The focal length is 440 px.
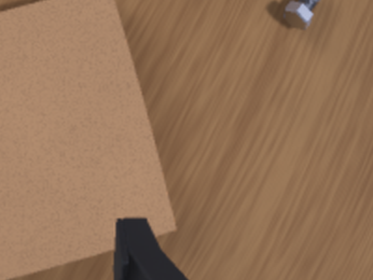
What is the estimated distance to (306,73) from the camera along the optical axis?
31.6 cm

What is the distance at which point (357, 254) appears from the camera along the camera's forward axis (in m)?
0.337

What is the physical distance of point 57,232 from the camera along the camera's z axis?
23.5 cm

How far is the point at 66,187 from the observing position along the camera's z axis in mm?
236

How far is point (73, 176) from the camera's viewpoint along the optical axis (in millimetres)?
238

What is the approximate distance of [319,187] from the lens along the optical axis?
321 mm

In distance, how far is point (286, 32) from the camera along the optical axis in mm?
310

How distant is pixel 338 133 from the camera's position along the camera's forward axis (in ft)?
1.071
